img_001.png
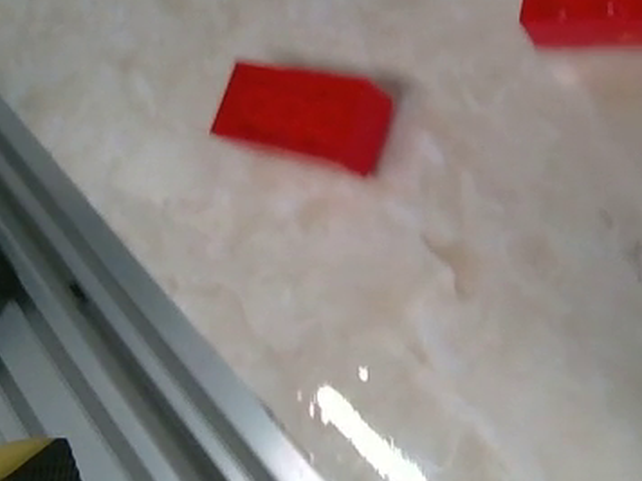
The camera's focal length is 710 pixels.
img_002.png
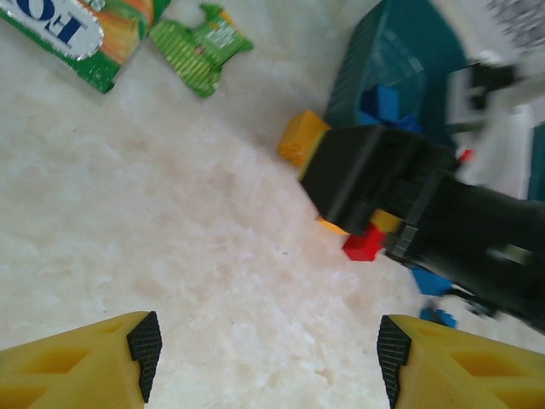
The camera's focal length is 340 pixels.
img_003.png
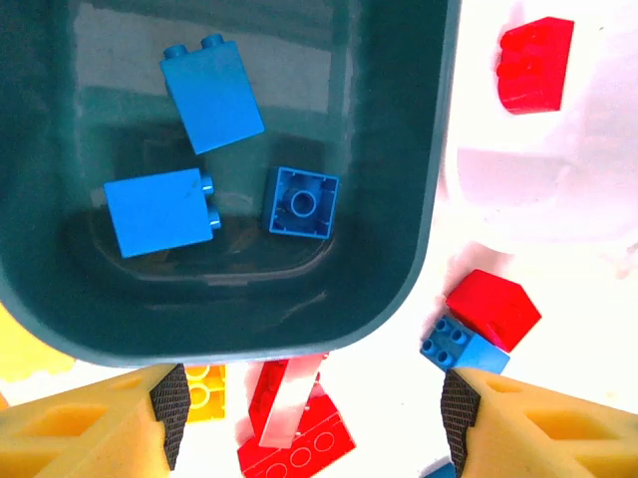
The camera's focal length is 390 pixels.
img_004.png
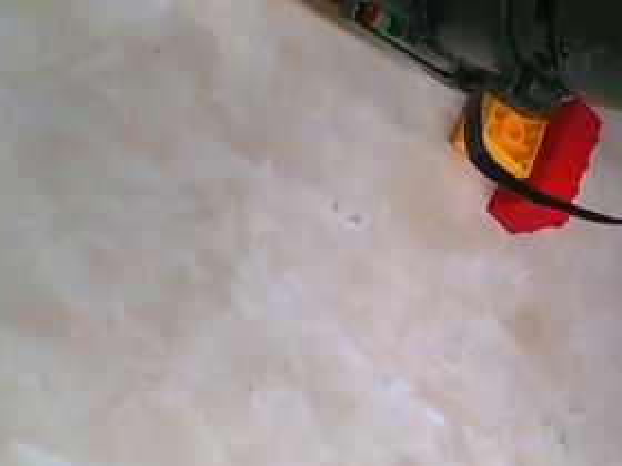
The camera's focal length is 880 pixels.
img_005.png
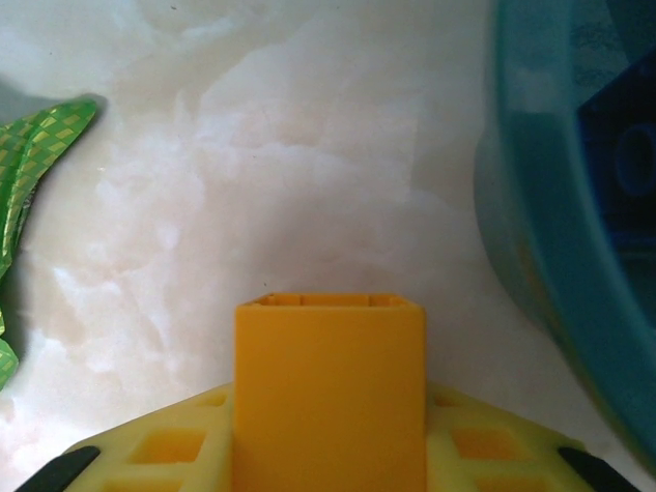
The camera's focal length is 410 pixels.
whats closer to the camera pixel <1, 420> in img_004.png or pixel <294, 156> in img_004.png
pixel <1, 420> in img_004.png
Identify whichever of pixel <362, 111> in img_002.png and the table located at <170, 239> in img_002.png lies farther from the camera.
pixel <362, 111> in img_002.png
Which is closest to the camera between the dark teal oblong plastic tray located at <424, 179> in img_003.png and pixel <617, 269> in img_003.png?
the dark teal oblong plastic tray located at <424, 179> in img_003.png
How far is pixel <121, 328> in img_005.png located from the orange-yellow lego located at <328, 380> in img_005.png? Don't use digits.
three inches
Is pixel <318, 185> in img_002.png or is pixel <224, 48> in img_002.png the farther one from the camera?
pixel <224, 48> in img_002.png
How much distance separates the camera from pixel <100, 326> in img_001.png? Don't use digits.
thirteen inches
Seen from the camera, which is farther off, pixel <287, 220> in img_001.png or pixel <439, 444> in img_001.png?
pixel <287, 220> in img_001.png
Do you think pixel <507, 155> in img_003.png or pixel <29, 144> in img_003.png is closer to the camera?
pixel <29, 144> in img_003.png
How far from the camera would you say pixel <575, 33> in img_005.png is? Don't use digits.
four inches
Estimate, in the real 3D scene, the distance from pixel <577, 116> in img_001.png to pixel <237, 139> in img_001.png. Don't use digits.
five inches
